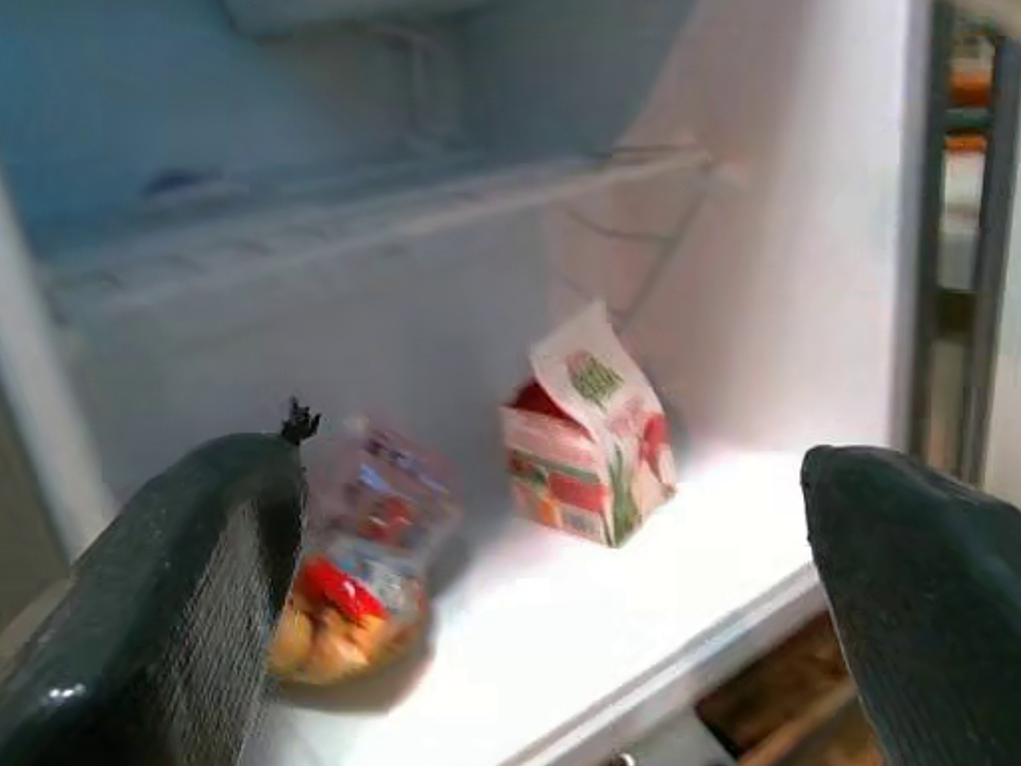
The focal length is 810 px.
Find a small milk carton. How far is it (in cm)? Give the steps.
Pixel: (585, 427)
Endpoints: (530, 353), (633, 532)
Span in the image = sqrt((633 - 530)^2 + (532 - 353)^2) = 207 px
Actual span: about 10.9 cm
Distance = focal length * actual span / span in the image = 810 * 10.9 / 207 = 42.7 cm
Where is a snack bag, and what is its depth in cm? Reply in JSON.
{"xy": [389, 511], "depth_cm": 37.9}
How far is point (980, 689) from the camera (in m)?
0.067
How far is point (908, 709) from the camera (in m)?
0.078
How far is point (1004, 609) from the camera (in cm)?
6.4
